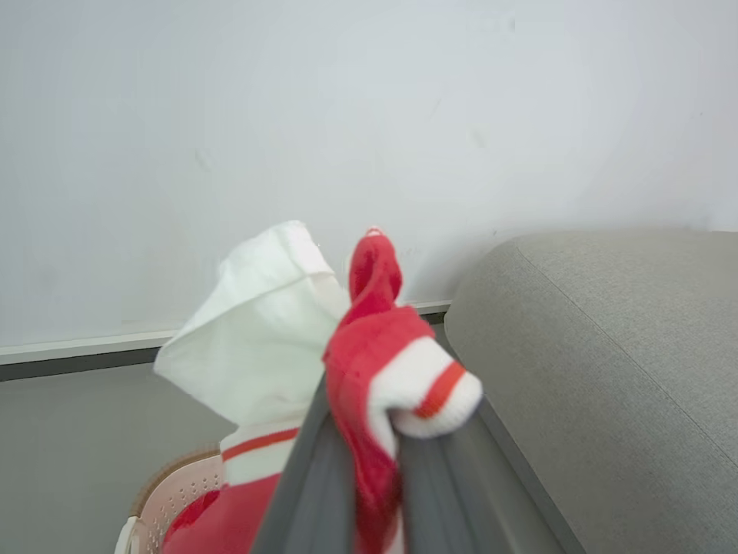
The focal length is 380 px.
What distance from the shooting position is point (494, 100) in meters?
0.590

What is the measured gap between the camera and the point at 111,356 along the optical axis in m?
0.618

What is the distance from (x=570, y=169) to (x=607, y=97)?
0.137m

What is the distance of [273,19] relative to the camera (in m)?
0.422

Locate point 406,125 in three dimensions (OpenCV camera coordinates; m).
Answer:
(0.056, -0.224, 0.563)

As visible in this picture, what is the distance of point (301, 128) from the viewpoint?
0.508 metres

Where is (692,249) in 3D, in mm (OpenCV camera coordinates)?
(577, -49, 654)

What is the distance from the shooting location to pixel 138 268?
54.6 centimetres

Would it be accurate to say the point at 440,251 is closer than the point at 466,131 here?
No

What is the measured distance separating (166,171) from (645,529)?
0.713 meters

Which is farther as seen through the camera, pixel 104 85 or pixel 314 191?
pixel 314 191

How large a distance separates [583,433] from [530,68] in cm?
53.2

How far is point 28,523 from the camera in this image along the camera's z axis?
0.431 m

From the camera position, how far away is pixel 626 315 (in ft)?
1.588

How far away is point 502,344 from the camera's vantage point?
0.584 meters

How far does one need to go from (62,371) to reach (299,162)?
0.518m

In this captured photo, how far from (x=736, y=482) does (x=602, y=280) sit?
0.900ft

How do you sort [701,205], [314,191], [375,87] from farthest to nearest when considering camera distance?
[701,205] → [314,191] → [375,87]

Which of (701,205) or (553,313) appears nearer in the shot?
(553,313)

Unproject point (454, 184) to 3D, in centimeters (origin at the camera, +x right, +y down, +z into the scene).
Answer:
(15.2, -16.3, 66.7)

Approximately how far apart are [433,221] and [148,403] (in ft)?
1.902

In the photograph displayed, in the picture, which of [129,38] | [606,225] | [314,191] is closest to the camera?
[129,38]

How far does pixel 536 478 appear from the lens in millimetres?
546
